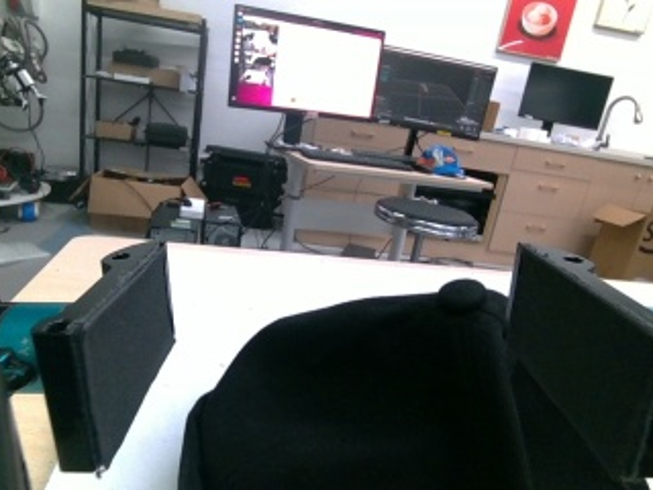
Question: Could you estimate how far point (101,58) is from the camera?
Answer: about 2.94 meters

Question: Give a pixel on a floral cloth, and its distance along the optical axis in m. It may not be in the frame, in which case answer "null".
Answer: null

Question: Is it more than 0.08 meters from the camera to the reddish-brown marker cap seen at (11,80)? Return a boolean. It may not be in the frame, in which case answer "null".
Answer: null

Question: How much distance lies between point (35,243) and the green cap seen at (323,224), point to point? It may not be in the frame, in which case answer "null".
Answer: null

